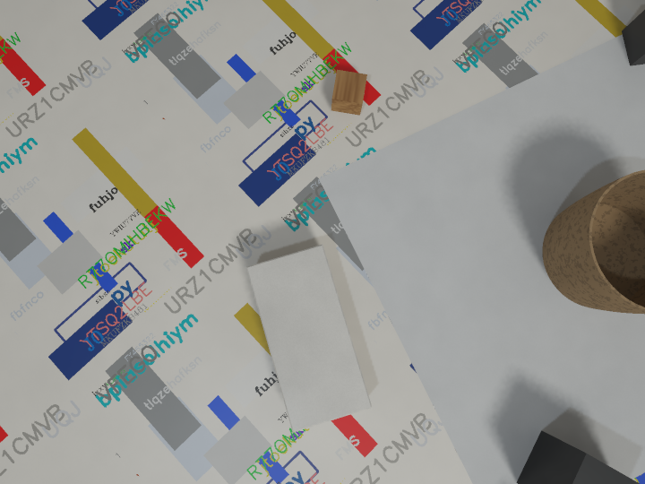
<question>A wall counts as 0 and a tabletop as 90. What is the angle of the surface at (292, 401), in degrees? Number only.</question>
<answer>90</answer>
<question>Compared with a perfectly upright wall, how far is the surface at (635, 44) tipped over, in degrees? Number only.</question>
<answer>0</answer>
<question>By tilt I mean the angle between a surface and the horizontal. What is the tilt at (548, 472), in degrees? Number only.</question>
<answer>90</answer>
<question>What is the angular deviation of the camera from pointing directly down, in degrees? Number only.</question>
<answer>8</answer>
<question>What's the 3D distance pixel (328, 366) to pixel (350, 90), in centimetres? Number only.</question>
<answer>18.2</answer>
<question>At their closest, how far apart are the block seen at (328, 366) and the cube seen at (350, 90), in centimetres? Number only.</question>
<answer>10.1</answer>
